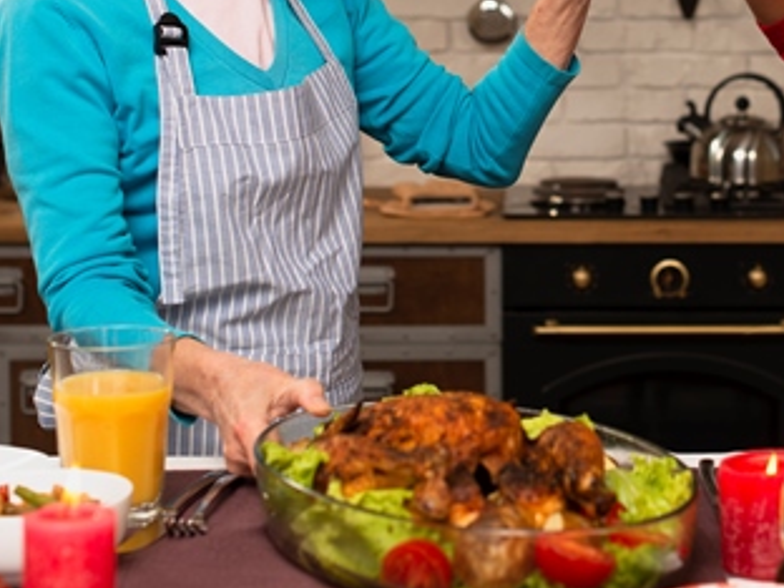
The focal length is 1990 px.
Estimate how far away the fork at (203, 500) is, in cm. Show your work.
Endpoints: (222, 470), (176, 537)
Actual size ≈ 7.2 cm
Size in the image = √((222 - 176)² + (537 - 470)²) = 81 px
Depth = focal length · actual size / size in the image = 1990 · 7.2 / 81 = 176.9 cm
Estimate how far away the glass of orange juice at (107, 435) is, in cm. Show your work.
Endpoints: (125, 326), (125, 537)
Actual size ≈ 17.8 cm
Size in the image = 537 - 326 = 211 px
Depth = focal length · actual size / size in the image = 1990 · 17.8 / 211 = 167.9 cm
